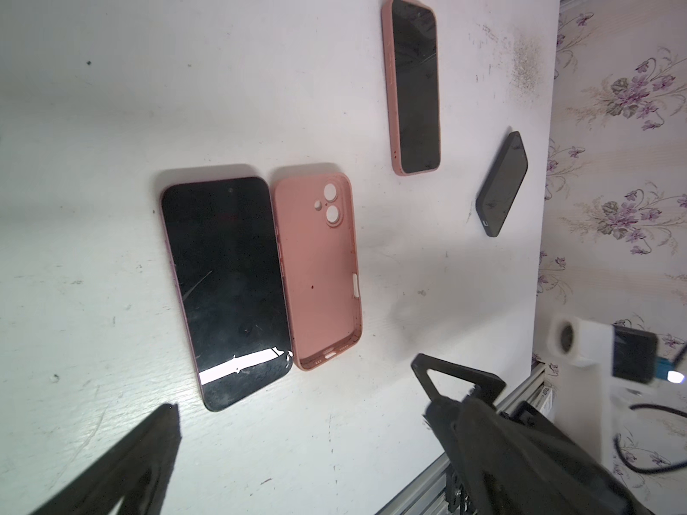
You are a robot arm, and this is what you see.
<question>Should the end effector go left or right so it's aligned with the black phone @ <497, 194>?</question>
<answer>I'd say right.</answer>
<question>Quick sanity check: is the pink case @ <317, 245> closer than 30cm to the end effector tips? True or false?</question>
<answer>true</answer>
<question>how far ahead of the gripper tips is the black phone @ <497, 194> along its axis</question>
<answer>Still 14.2in.</answer>
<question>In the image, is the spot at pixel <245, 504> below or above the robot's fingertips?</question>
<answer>In the image, the spot at pixel <245, 504> is below the robot's fingertips.</answer>
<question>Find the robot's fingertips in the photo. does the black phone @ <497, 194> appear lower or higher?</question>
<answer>In the photo, the black phone @ <497, 194> appears higher than the robot's fingertips.</answer>
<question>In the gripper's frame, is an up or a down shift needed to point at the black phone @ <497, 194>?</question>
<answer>Move down.</answer>
